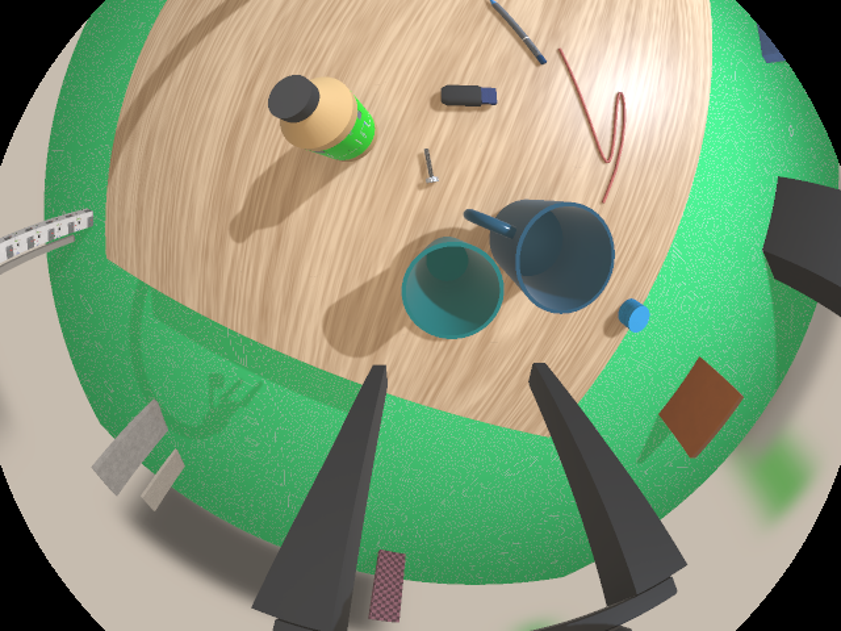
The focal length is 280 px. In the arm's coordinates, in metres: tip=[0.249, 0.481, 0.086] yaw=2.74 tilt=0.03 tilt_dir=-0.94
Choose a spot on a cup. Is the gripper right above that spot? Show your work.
Cup: at (452, 289)
Spot straight below the gripper: (446, 272)
Error right in the image ≈ 0.005 m
Error up in the image ≈ -0.011 m
Image right, in the arm's axes = (cos(yaw), sin(yaw)) = (cos(2.74), sin(2.74)) = (-0.920, 0.391)
Image up, in the arm's axes = (-sin(yaw), cos(yaw)) = (-0.391, -0.920)
Move = error right * image right + error up * image up = 0.005 * (-0.920, 0.391) + (-0.011) * (-0.391, -0.920) = (0.000, 0.012) m
Goal = tip + move = (0.249, 0.481) + (0.000, 0.012) = (0.249, 0.493) m
Distance to move = sqrt(0.000^2 + 0.012^2) = 0.012 m
Lined up (within 0.02 m)? 0.012 < 0.02, so yes
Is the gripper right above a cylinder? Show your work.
Cylinder: at (634, 314)
Spot straight below the gripper: (446, 272)
Error right in the image ≈ 0.230 m
Error up in the image ≈ -0.035 m
Image right, in the arm's axes = (cos(yaw), sin(yaw)) = (cos(2.74), sin(2.74)) = (-0.920, 0.391)
Image up, in the arm's axes = (-sin(yaw), cos(yaw)) = (-0.391, -0.920)
Move = error right * image right + error up * image up = 0.230 * (-0.920, 0.391) + (-0.035) * (-0.391, -0.920) = (-0.198, 0.122) m
Goal = tip + move = (0.249, 0.481) + (-0.198, 0.122) = (0.051, 0.603) m
Distance to move = sqrt((-0.198)^2 + 0.122^2) = 0.233 m
Lined up (within 0.02 m)? 0.233 >= 0.02, so no
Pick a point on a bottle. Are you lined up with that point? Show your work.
Bottle: at (323, 117)
Spot straight below the gripper: (446, 272)
Error right in the image ≈ -0.083 m
Error up in the image ≈ 0.134 m
Image right, in the arm's axes = (cos(yaw), sin(yaw)) = (cos(2.74), sin(2.74)) = (-0.920, 0.391)
Image up, in the arm's axes = (-sin(yaw), cos(yaw)) = (-0.391, -0.920)
Move = error right * image right + error up * image up = -0.083 * (-0.920, 0.391) + 0.134 * (-0.391, -0.920) = (0.024, -0.156) m
Goal = tip + move = (0.249, 0.481) + (0.024, -0.156) = (0.273, 0.325) m
Distance to move = sqrt(0.024^2 + (-0.156)^2) = 0.158 m
Lined up (within 0.02 m)? 0.158 >= 0.02, so no
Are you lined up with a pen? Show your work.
Pen: at (519, 32)
Spot straight below the gripper: (446, 272)
Error right in the image ≈ 0.077 m
Error up in the image ≈ 0.273 m
Image right, in the arm's axes = (cos(yaw), sin(yaw)) = (cos(2.74), sin(2.74)) = (-0.920, 0.391)
Image up, in the arm's axes = (-sin(yaw), cos(yaw)) = (-0.391, -0.920)
Move = error right * image right + error up * image up = 0.077 * (-0.920, 0.391) + 0.273 * (-0.391, -0.920) = (-0.178, -0.221) m
Goal = tip + move = (0.249, 0.481) + (-0.178, -0.221) = (0.071, 0.260) m
Distance to move = sqrt((-0.178)^2 + (-0.221)^2) = 0.284 m
Lined up (within 0.02 m)? 0.284 >= 0.02, so no
